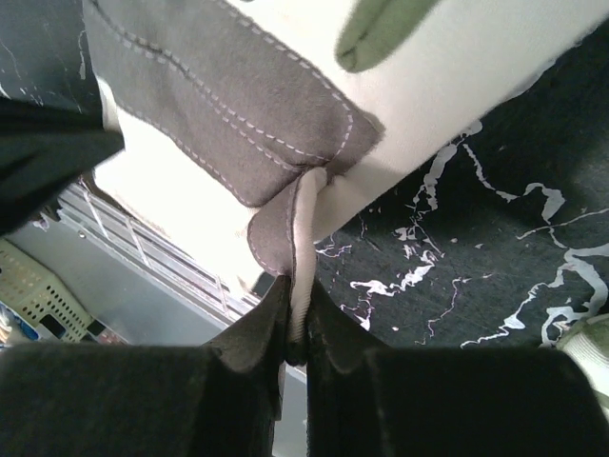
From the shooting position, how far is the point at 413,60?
95 millimetres

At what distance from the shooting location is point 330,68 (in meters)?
0.108

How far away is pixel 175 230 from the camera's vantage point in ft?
0.764

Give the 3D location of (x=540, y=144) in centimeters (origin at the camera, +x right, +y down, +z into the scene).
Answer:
(6.0, -2.3, 9.4)

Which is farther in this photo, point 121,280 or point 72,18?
point 121,280

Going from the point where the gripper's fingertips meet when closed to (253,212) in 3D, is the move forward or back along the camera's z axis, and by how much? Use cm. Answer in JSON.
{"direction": "forward", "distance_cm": 2.3}

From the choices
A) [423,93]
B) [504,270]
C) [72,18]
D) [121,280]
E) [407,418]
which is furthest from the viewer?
[121,280]

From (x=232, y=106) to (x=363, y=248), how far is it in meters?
0.078

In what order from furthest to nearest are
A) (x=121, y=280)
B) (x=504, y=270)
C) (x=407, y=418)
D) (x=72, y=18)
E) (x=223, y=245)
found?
(x=121, y=280) → (x=223, y=245) → (x=72, y=18) → (x=504, y=270) → (x=407, y=418)

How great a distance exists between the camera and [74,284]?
0.628m

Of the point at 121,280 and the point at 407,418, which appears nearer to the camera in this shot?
the point at 407,418

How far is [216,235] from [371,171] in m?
0.114

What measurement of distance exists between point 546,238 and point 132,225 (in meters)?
0.280

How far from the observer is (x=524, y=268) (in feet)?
0.401

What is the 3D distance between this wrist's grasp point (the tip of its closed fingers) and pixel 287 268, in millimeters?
17

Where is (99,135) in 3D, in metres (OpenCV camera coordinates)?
(-0.103, -0.049, 0.186)

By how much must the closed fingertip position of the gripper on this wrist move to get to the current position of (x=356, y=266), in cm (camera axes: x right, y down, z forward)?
(2.6, -0.4, 2.2)

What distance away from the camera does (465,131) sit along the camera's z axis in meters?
0.103

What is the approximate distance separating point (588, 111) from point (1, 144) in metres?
0.209

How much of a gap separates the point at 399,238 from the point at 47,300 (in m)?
0.722

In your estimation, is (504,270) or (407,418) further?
(504,270)

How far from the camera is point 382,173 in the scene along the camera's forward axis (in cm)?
12.4

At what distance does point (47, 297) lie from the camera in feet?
2.147

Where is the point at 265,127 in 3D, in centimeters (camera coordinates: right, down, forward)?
(-1.4, -3.8, 13.3)

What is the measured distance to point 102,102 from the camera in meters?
0.185

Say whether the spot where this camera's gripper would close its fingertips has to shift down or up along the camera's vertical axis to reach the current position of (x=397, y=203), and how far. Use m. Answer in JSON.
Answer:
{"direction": "up", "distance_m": 0.030}

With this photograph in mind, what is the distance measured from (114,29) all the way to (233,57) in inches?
2.39
